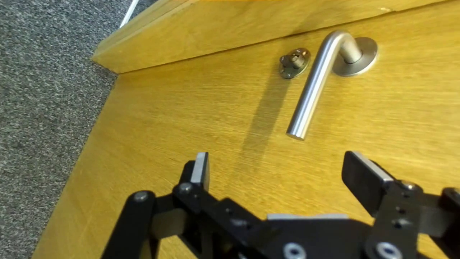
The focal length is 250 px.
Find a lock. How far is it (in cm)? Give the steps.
Pixel: (294, 61)
Endpoints: (289, 53), (300, 73)
Span in pixels = sqrt((300 - 289)**2 + (73 - 53)**2) = 23 px
Real span ~ 3.2 cm
Depth = focal length * real span / span in pixels = 250 * 3.2 / 23 = 34.8 cm
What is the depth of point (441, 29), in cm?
23.0
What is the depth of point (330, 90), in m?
0.289
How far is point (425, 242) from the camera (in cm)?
18.5
